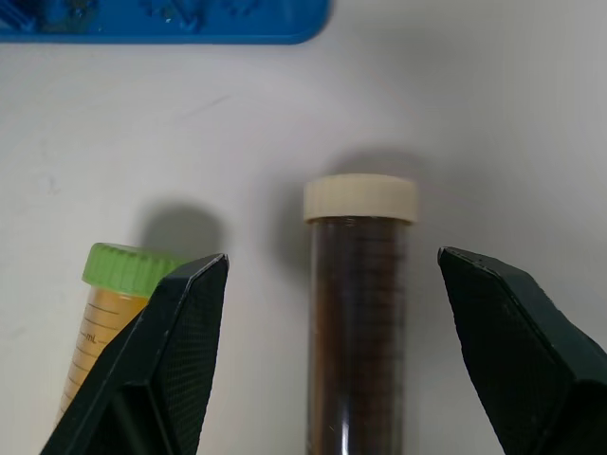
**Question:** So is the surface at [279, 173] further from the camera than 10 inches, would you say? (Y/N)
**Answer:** N

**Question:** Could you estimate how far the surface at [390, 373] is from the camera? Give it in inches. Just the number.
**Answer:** 4.4

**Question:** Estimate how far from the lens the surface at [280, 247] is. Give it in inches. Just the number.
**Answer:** 5.4

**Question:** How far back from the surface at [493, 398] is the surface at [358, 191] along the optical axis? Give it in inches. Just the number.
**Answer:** 1.5

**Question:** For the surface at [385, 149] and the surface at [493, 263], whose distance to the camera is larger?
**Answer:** surface at [385, 149]

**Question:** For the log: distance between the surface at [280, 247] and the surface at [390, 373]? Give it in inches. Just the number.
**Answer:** 2.2

